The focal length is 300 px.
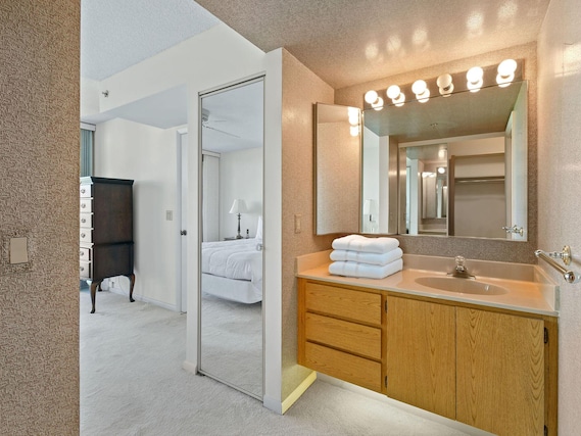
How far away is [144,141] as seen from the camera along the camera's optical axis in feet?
13.2

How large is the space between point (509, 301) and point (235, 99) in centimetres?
203

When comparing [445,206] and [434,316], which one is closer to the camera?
[434,316]

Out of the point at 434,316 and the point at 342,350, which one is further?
the point at 342,350

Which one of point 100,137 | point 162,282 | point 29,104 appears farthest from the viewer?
point 100,137

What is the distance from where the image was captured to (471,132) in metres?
2.06

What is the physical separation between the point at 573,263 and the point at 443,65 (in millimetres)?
1578

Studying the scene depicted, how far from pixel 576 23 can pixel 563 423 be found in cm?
151

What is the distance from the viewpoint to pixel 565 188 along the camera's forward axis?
1.22 meters

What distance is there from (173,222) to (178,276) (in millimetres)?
670

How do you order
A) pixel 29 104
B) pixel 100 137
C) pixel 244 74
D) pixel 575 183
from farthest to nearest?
pixel 100 137 → pixel 244 74 → pixel 575 183 → pixel 29 104

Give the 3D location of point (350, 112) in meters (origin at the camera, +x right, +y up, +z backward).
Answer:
(0.47, 0.82, -2.38)

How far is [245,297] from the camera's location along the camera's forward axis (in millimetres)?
2249

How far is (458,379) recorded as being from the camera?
153cm

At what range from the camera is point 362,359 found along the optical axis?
180 cm

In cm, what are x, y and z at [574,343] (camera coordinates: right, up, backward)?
(100, -44, -109)

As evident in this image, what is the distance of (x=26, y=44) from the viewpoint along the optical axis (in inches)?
34.3

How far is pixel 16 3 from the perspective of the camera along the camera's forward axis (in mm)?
854

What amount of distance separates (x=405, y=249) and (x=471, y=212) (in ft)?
1.61

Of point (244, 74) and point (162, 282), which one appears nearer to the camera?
point (244, 74)

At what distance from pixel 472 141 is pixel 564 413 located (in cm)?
154

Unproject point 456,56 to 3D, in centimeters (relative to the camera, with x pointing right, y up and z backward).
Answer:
(108, 105, -200)

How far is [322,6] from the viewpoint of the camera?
1.53 metres
